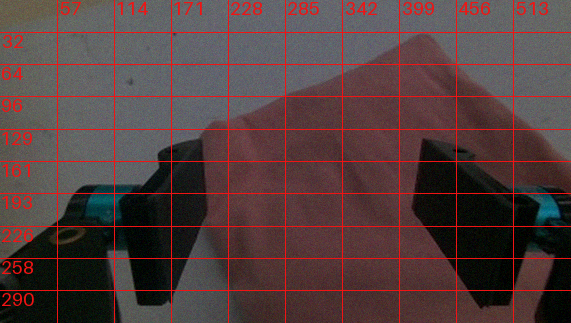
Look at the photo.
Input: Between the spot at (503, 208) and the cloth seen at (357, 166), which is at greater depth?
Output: The cloth seen at (357, 166).
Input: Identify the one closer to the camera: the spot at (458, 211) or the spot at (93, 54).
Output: The spot at (458, 211).
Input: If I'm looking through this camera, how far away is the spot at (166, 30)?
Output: 0.255 metres.
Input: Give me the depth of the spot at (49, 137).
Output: 0.205 metres.
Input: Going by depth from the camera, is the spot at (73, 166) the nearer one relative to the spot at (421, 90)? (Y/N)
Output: Y.
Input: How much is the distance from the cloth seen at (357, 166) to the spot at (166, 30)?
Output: 0.175 metres.
